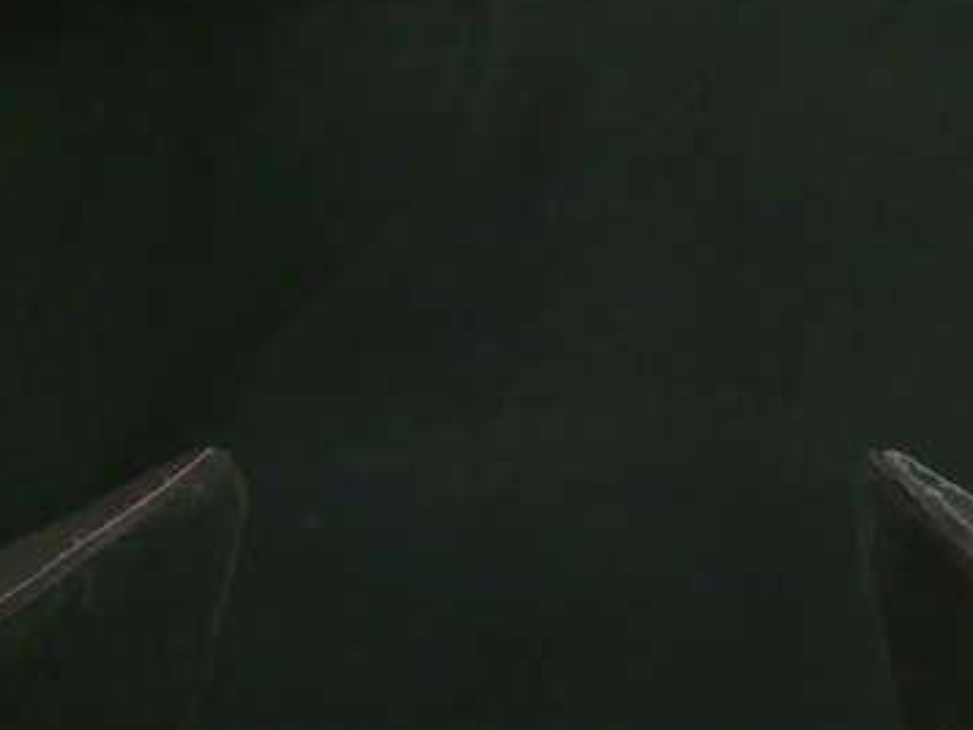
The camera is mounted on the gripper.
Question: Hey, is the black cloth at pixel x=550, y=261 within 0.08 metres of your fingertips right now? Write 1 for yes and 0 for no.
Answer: 0

